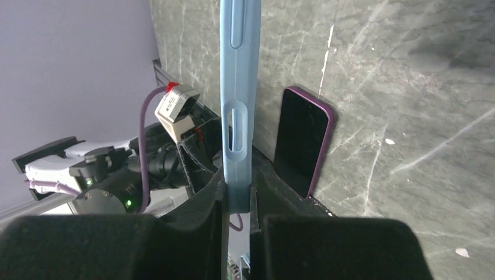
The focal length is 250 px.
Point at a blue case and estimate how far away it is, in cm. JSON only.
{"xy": [239, 11], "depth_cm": 7.8}
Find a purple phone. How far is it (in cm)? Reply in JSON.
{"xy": [306, 114], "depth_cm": 28.5}
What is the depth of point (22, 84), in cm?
54.3
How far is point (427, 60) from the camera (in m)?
0.18
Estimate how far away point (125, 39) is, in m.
0.62
